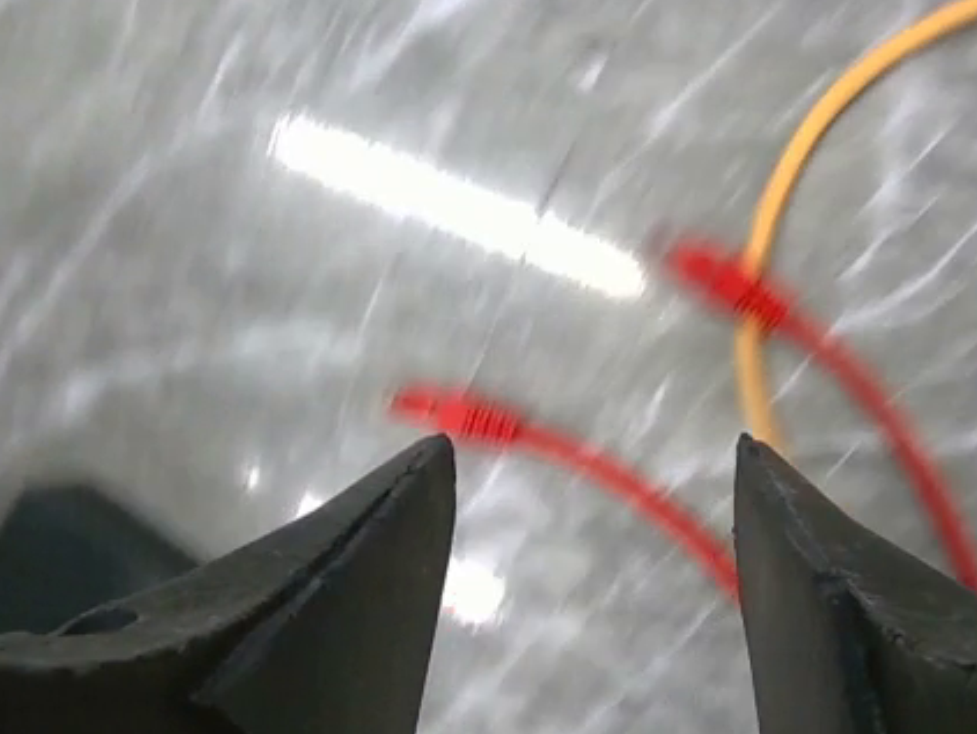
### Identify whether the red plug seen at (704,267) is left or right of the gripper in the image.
right

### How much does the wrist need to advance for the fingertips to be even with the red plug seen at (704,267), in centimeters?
Still 10.3 cm.

